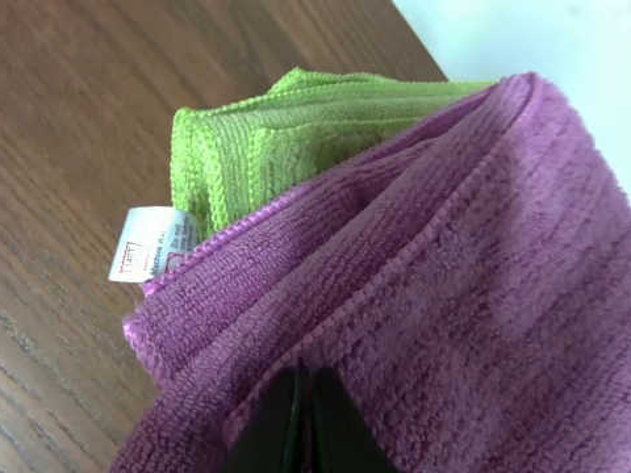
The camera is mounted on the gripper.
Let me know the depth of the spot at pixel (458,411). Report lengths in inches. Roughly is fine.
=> The depth is 4in.
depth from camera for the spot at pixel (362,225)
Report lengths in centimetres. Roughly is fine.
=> Around 11cm.
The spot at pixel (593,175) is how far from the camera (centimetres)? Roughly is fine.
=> The camera is 13cm from the spot at pixel (593,175).
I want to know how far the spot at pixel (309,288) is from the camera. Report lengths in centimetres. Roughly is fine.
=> Around 10cm.
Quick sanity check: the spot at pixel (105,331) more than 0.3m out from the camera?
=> no
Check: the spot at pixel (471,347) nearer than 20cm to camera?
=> yes
